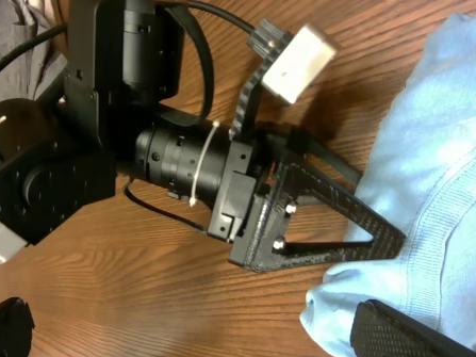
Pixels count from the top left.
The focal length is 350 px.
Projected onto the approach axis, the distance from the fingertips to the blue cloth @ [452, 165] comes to 10.6 centimetres.
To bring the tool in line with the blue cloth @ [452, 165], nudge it right.
